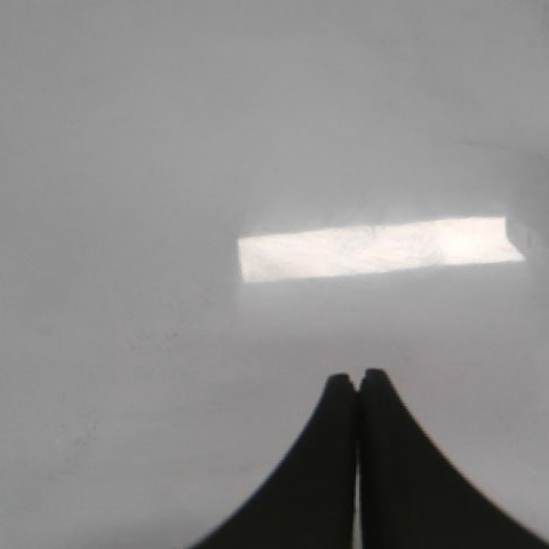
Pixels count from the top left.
<question>You're trying to reach the board seen at column 216, row 137. Move left or right?</question>
<answer>left</answer>
<question>Wrist camera view: which way, up or down, to aim the gripper at the board seen at column 216, row 137?</question>
<answer>up</answer>
<question>What is the forward (approach-axis) distance from the jaw tips to the board seen at column 216, row 137? Give it in centimeters.</question>
<answer>13 cm</answer>
